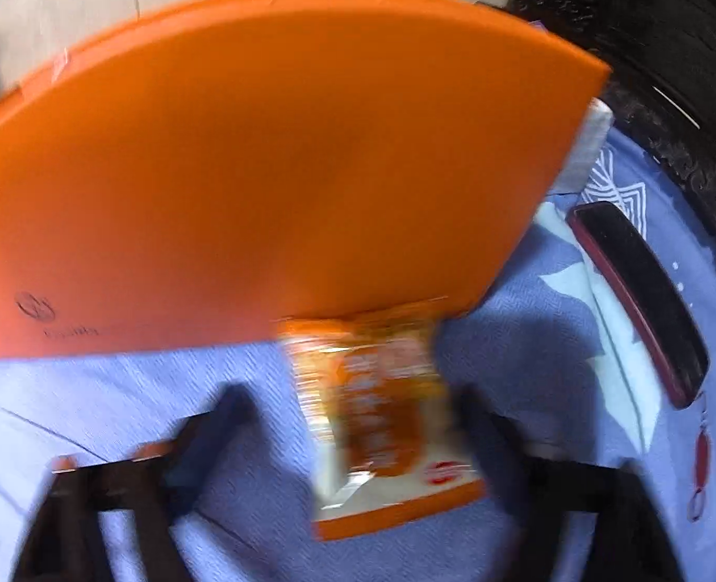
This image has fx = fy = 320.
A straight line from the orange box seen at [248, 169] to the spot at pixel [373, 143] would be 24 mm long.
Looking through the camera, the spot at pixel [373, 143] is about 56 mm away.
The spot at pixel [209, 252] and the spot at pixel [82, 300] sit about 53 mm from each other.
